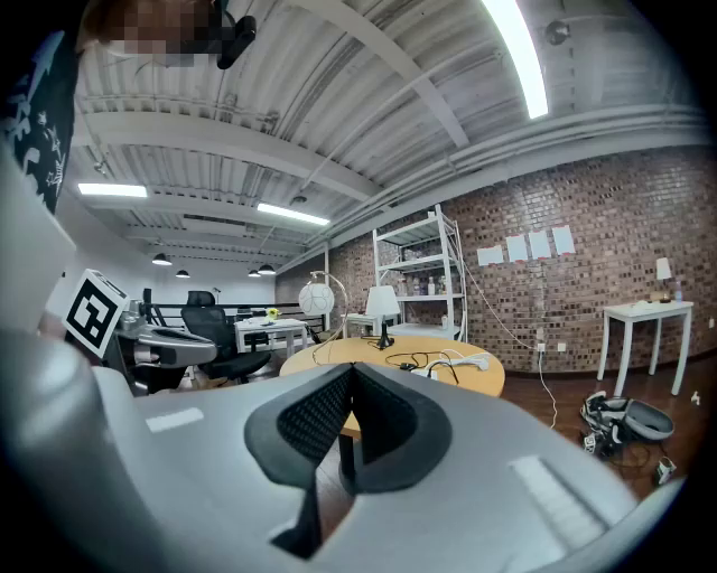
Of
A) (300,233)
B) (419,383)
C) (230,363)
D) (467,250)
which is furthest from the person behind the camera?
(300,233)

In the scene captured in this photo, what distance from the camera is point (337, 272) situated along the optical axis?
372.4 cm

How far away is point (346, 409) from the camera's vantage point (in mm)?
96

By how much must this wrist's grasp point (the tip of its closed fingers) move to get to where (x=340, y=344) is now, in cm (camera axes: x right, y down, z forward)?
(-11.0, 33.7, 90.7)

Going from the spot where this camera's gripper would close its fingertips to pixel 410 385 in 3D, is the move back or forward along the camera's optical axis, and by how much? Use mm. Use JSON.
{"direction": "back", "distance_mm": 29}

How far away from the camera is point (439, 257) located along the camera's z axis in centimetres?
151.0

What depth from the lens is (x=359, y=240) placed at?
323.4cm

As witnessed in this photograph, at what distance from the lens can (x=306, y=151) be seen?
1638 millimetres

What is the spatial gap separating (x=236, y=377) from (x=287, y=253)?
14.211ft

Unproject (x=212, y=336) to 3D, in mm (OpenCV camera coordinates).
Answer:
(-1335, 497, 1211)

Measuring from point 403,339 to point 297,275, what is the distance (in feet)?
14.94

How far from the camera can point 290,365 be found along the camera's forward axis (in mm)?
660

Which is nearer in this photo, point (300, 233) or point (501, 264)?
point (501, 264)

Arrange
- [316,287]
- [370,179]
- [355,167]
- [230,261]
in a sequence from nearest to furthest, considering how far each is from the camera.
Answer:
1. [316,287]
2. [355,167]
3. [370,179]
4. [230,261]

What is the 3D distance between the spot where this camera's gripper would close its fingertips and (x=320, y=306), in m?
0.45

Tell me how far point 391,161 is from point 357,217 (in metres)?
1.10

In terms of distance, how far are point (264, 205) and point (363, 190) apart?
53.66 inches

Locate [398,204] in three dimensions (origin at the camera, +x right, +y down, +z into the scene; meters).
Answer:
(0.638, -1.259, 2.542)

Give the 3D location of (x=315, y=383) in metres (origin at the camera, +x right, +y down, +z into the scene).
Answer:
(-0.023, 0.053, 0.078)

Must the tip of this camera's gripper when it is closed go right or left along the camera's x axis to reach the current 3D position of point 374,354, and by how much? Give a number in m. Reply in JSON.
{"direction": "right", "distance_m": 0.087}

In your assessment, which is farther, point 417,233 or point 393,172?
point 393,172

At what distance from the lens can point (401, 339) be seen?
1049mm

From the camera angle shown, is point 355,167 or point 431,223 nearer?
point 431,223

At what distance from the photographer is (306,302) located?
0.53m

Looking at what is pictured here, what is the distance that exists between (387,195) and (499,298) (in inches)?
77.83

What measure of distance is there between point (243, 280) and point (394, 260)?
4669 millimetres

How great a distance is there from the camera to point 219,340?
1253 mm
